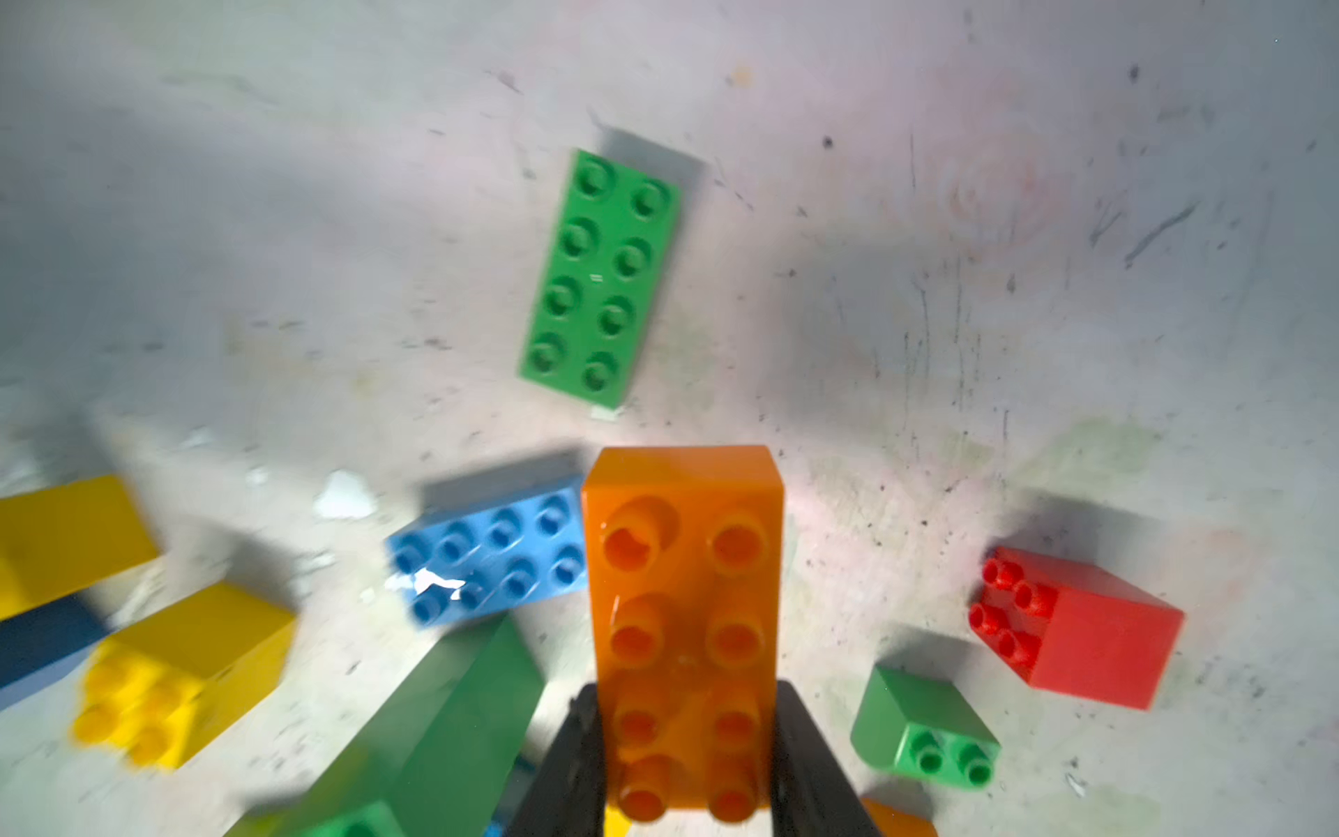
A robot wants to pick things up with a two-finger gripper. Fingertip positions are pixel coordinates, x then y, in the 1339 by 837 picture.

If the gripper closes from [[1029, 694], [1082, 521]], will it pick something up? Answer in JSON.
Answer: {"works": true}

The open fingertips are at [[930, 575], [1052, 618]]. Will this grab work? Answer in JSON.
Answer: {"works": false, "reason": "finger_hits_object"}

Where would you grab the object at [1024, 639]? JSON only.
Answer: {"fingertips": [[1019, 681], [1069, 529]]}

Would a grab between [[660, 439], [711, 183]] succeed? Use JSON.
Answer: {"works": false, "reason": "slips"}

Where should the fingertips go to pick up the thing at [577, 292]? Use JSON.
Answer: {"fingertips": [[525, 264], [684, 319]]}

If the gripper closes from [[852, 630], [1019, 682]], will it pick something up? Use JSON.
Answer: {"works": false, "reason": "slips"}

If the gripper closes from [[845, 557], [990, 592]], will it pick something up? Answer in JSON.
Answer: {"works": false, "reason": "misses"}

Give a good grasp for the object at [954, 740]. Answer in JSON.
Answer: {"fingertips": [[815, 673], [1004, 755]]}

